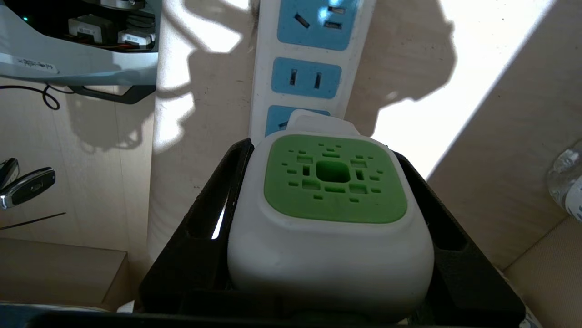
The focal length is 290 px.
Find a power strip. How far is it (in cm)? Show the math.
Position in the image: (312, 31)
Endpoints: (255, 67), (355, 75)
Apparent size = √((355 − 255)² + (75 − 67)²) = 100 px
Real size ≈ 5.1 cm
Distance from the camera = focal length × real size / apparent size = 290 × 5.1 / 100 = 14.8 cm
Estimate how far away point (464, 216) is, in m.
0.25
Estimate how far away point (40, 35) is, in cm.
63.0
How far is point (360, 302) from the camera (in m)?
0.07
